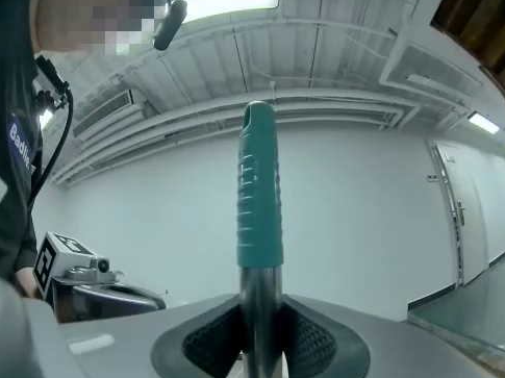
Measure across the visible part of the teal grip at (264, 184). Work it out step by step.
True span ≈ 2.3 cm
Edge pixels: (238, 184), (279, 184)
Apparent span = 279 - 238 = 41 px
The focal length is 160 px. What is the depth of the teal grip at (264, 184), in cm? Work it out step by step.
Depth = focal length × true span / apparent span = 160 × 2.3 / 41 = 9.0 cm
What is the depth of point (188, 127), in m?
1.668
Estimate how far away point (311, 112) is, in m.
1.496
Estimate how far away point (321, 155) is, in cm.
156.3
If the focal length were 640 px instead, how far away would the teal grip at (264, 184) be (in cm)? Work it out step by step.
Depth = focal length × true span / apparent span = 640 × 2.3 / 41 = 35.9 cm
